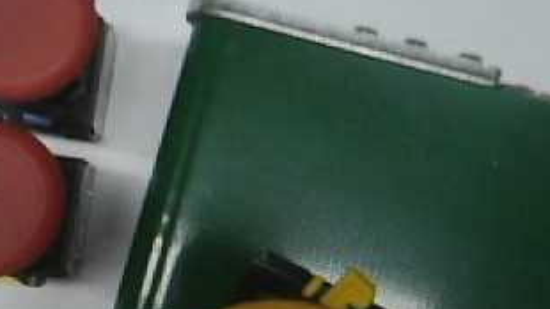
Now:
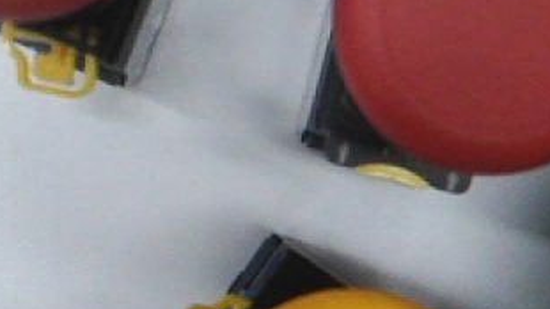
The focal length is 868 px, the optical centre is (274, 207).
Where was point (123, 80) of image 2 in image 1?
out of view
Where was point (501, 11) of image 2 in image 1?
out of view
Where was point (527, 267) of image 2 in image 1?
out of view
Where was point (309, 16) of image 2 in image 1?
out of view
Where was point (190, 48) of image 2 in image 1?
out of view
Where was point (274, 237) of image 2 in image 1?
out of view
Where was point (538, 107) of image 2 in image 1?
out of view
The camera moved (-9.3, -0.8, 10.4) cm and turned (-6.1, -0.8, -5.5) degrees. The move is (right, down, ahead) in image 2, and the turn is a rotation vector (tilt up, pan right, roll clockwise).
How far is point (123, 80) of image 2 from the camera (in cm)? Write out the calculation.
Same point in image 1: out of view, so can't triangulate
Depth ≈ 15.8 cm
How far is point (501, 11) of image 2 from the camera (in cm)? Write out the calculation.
Same point in image 1: out of view, so can't triangulate
Depth ≈ 10.2 cm
